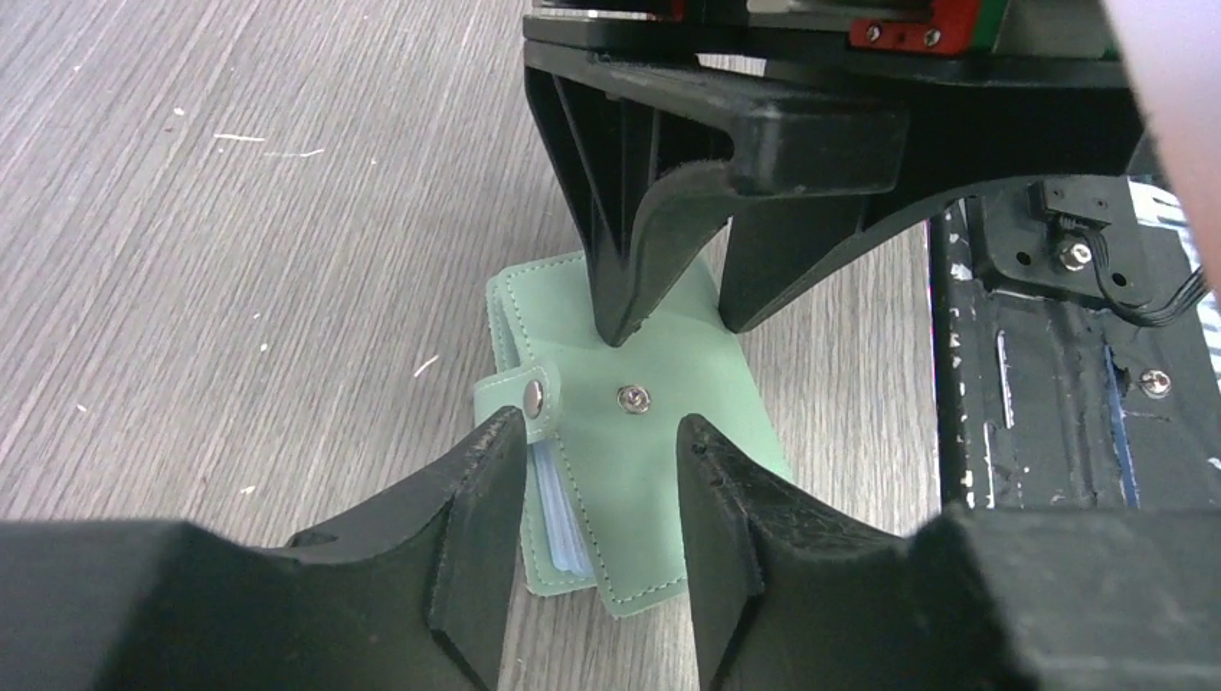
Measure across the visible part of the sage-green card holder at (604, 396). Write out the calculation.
True span ~ 10.3 cm
Edges: (574, 254), (678, 592)
Apparent span = sqrt((678 - 574)**2 + (592 - 254)**2) = 354 px
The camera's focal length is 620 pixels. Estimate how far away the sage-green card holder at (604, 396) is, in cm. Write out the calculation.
Depth = focal length * true span / apparent span = 620 * 10.3 / 354 = 18.0 cm
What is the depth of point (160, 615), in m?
0.032
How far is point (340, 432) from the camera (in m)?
0.189
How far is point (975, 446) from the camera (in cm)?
21.6
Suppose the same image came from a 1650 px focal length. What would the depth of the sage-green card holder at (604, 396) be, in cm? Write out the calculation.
Depth = focal length * true span / apparent span = 1650 * 10.3 / 354 = 48.0 cm
